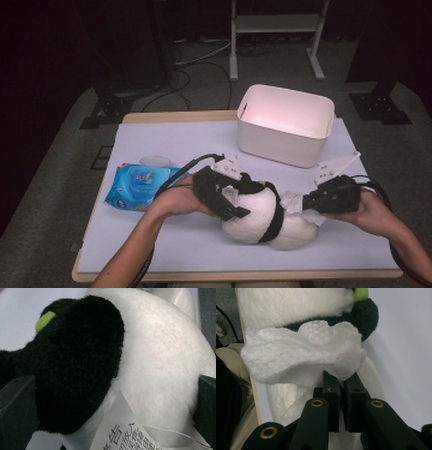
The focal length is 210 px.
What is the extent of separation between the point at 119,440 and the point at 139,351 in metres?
0.06

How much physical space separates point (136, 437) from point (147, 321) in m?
0.07

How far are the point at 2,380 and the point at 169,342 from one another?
9.4cm

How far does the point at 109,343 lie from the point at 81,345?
1.5cm

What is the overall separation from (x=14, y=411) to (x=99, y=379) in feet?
0.16

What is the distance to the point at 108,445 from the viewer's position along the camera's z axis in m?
0.08

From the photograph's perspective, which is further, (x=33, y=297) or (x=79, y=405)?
(x=33, y=297)

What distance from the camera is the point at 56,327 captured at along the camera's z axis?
10.6 centimetres

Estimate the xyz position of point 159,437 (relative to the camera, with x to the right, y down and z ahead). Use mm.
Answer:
(23, 31, 96)

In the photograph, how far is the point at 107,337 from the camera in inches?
4.21

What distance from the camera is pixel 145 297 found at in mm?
137

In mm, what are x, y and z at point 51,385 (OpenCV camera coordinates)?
(-25, 7, 92)

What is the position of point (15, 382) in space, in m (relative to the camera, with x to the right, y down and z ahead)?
(-0.038, 0.006, 0.083)

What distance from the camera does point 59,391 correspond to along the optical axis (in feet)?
0.30

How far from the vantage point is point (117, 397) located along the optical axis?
0.09 metres

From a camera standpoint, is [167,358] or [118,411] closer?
[118,411]

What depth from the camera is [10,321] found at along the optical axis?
28.3cm

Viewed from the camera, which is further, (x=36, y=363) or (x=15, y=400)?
(x=36, y=363)

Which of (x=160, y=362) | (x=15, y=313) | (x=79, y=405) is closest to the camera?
(x=79, y=405)

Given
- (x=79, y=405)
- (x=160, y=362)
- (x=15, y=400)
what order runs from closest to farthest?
(x=15, y=400), (x=79, y=405), (x=160, y=362)

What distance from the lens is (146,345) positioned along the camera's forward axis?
0.408 feet

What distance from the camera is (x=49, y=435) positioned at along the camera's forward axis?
0.22 metres

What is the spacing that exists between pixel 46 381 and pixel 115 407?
33 mm
